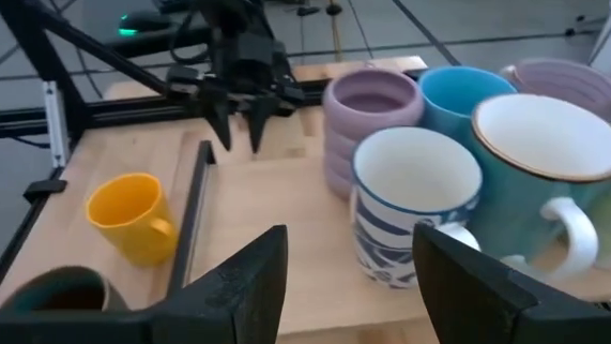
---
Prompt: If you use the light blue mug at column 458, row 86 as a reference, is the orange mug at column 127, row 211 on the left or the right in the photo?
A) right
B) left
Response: B

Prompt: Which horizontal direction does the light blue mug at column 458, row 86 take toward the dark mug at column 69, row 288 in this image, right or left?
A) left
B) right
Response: A

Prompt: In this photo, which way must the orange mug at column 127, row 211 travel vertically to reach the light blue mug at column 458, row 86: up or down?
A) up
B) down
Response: A

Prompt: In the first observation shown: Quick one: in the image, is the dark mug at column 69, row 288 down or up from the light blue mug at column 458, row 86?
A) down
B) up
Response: A

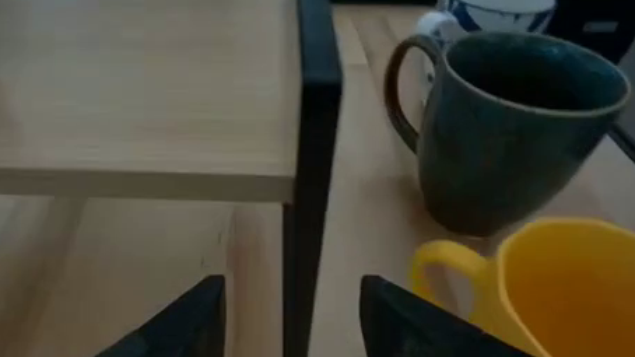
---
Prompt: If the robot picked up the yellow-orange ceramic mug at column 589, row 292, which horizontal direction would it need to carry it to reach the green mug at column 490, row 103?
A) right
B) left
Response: B

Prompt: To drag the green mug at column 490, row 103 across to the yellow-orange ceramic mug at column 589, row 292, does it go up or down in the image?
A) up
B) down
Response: B

